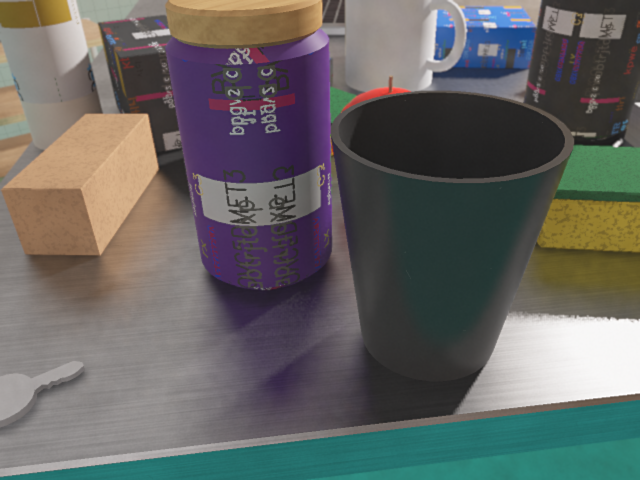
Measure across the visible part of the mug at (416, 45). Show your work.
Actual size ≈ 11.4 cm
Opposite edges: (346, 45), (464, 45)
Size in pixels = 464 - 346 = 118 px
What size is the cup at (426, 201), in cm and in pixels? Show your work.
Actual size ≈ 12.3 cm
Opposite edges: (368, 350), (469, 92)
Size in pixels = √((469 - 368)² + (350 - 92)²) = 277 px
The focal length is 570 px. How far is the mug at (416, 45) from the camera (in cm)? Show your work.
Depth = focal length · actual size / size in pixels = 570 · 11.4 / 118 = 55.1 cm
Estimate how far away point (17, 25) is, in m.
0.413
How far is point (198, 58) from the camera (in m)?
0.238
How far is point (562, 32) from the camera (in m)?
0.422
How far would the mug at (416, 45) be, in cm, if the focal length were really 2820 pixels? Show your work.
Depth = focal length · actual size / size in pixels = 2820 · 11.4 / 118 = 272.4 cm
